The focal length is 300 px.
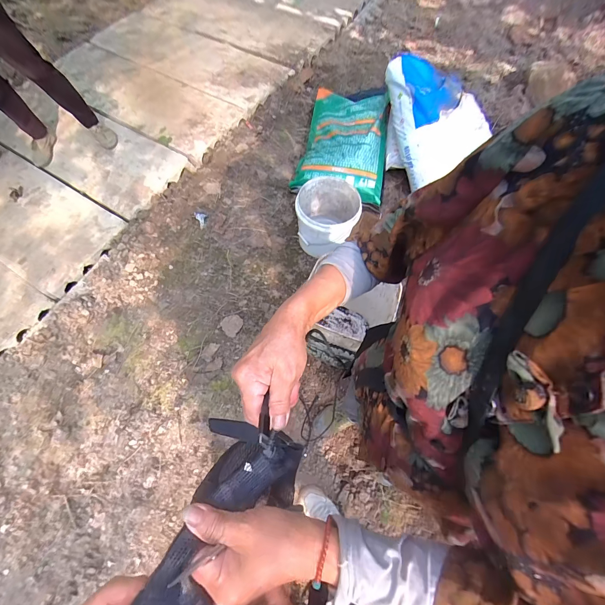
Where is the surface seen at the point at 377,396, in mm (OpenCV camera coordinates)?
(104, 130, 424)

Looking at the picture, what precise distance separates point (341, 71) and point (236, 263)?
1683mm

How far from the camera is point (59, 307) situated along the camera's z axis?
1.354 m

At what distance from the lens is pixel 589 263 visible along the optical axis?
6.41 inches

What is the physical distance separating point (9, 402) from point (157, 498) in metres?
0.760

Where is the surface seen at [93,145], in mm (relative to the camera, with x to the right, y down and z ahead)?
(-1136, -856, 1658)

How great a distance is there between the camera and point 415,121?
145.0cm

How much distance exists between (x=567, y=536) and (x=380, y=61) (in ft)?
9.594

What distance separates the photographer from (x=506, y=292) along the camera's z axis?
0.689 feet

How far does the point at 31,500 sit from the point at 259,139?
1.909 metres

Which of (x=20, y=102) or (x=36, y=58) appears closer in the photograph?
(x=36, y=58)

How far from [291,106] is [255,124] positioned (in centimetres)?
25.0

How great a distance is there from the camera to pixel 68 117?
167.5 centimetres

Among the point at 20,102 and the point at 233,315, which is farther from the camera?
the point at 20,102

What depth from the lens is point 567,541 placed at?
16.9cm

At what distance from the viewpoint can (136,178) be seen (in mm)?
1575

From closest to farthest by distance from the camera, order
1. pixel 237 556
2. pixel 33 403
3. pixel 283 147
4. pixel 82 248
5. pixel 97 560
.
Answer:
pixel 237 556 → pixel 97 560 → pixel 33 403 → pixel 82 248 → pixel 283 147

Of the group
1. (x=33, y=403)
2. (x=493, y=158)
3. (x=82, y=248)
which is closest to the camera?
(x=493, y=158)

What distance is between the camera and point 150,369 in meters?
1.264

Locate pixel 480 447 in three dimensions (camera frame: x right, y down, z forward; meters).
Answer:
(0.141, 0.115, 0.242)

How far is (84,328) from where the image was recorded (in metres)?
1.328

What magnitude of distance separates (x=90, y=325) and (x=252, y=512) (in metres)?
1.401

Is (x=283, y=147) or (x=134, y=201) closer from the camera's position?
(x=134, y=201)
